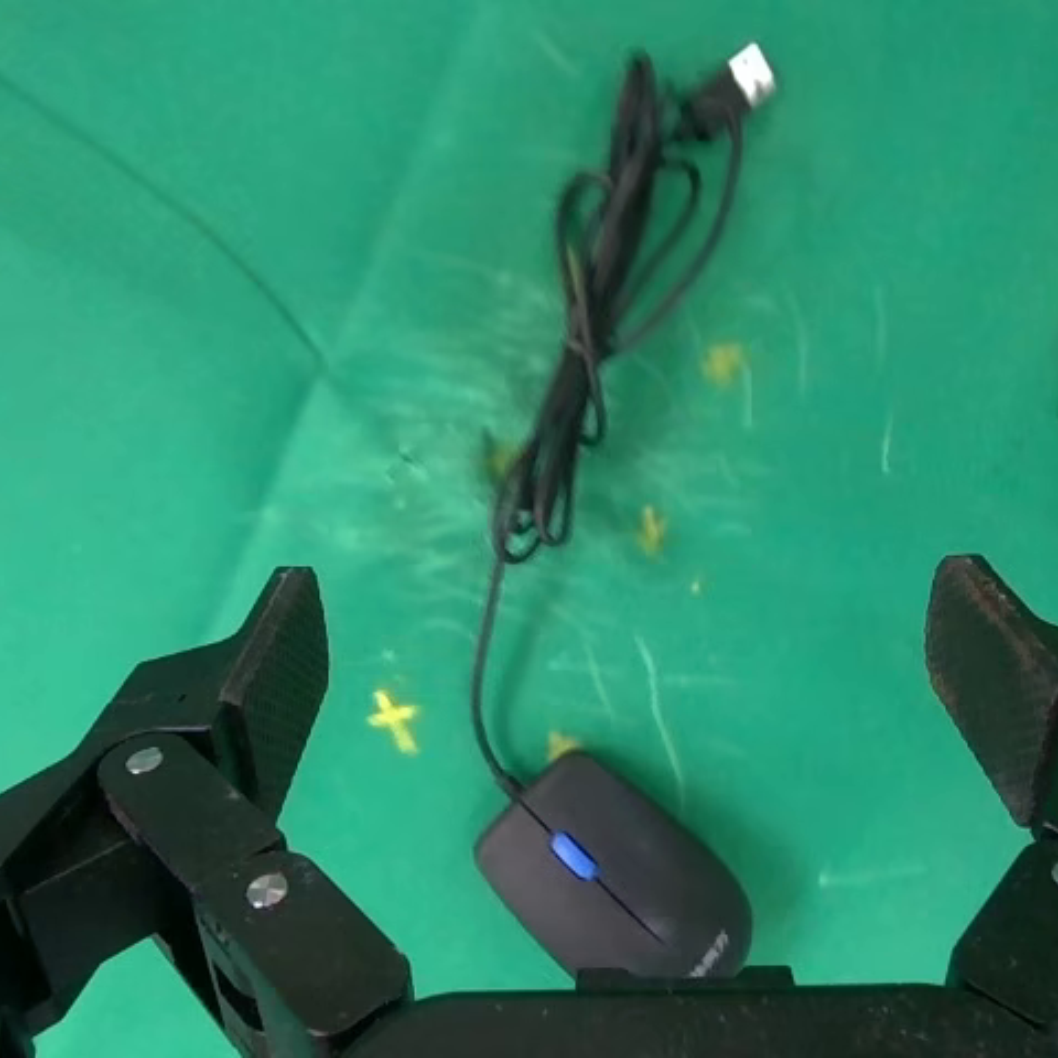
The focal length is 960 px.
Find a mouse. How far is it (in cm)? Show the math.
Location: (616, 865)
Opposite edges: (557, 957), (680, 824)
Apparent span = √((680 - 557)² + (957 - 824)²) = 181 px
Actual span ≈ 5.7 cm
Distance from the camera = focal length · actual span / apparent span = 960 · 5.7 / 181 = 30.2 cm
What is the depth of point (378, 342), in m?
0.27
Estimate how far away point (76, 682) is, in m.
0.27
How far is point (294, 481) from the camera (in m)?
0.27
